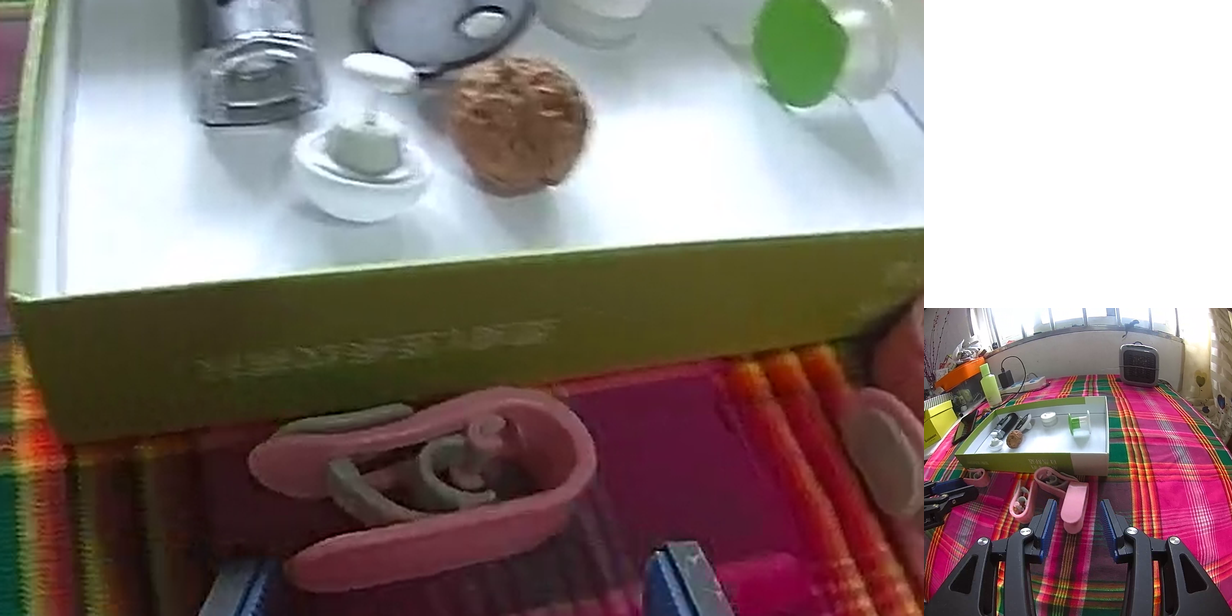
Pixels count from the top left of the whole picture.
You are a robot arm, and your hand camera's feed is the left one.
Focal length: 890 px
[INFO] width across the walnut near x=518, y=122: 1.1 inches.
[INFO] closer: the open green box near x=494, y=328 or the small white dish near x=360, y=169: The open green box.
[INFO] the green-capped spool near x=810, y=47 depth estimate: 8.4 inches.
